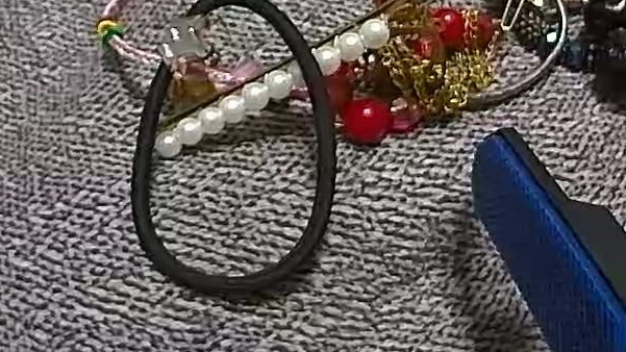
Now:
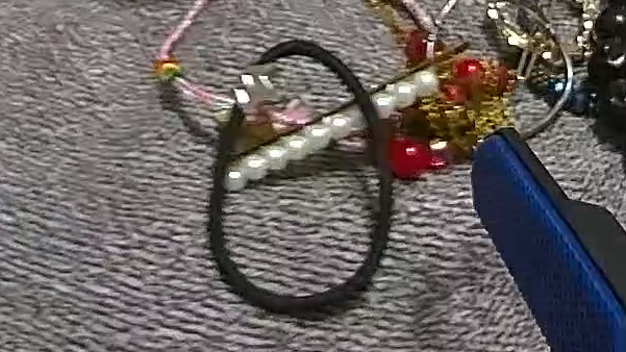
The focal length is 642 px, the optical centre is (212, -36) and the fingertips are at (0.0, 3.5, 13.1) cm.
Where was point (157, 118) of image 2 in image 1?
[98, 80]
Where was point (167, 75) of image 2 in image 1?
[103, 33]
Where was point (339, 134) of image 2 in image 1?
[279, 93]
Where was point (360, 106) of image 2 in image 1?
[299, 61]
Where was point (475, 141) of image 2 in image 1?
[447, 101]
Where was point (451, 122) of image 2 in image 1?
[417, 79]
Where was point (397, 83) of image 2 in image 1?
[344, 34]
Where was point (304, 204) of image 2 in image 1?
[244, 172]
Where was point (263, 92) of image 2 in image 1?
[189, 46]
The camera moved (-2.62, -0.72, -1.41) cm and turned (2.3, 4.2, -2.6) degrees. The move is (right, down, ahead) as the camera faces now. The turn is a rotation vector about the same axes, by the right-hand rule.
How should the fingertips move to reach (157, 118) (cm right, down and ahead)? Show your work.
Same point in image 1: (98, 80)
Lens distortion: small
Without the rotation = (98, 80) rotated by (-2.3, -4.2, 2.6) degrees = (42, 102)
Shift in x = 42 − 157 = -115 px
Pixels from centre = 42 − 212 = -170 px
Depth = (focal length × move right − pixels from centre × move ahead) / shift = (642 × (-2.62) − (-170) × (-1.41)) / (-115) = (-1682.04 − 239.7) / (-115) = -1921.74 / (-115) = 16.7 cm
Right of the camera = (x − centre x) × depth / focal length = (157 − 212) × 16.7 / 642 = -1.4 cm
Down from the camera = (y − centre y) × depth / focal length = (118 − (-36)) × 16.7 / 642 = 4.0 cm
From the fingertips = (right, down, depth) − fingertips = (-1.4, 4.0, 16.7) − (0.0, 3.5, 13.1) = (-1.4, 0.5, 3.6) cm
Would closing now pinch that exact spot? no
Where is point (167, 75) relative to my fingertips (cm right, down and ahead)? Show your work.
Same point in image 1: (103, 33)
Lens distortion: small
Without the rotation = (103, 33) rotated by (-2.3, -4.2, 2.6) degrees = (50, 54)
Shift in x = 50 − 167 = -117 px
Pixels from centre = 50 − 212 = -162 px
Depth = (focal length × move right − pixels from centre × move ahead) / shift = (642 × (-2.62) − (-162) × (-1.41)) / (-117) = (-1682.04 − 228.42) / (-117) = -1910.46 / (-117) = 16.3 cm
Right of the camera = (x − centre x) × depth / focal length = (167 − 212) × 16.3 / 642 = -1.1 cm
Down from the camera = (y − centre y) × depth / focal length = (75 − (-36)) × 16.3 / 642 = 2.8 cm
From the fingertips = (right, down, depth) − fingertips = (-1.1, 2.8, 16.3) − (0.0, 3.5, 13.1) = (-1.1, -0.7, 3.2) cm
Would closing now pinch that exact spot? no
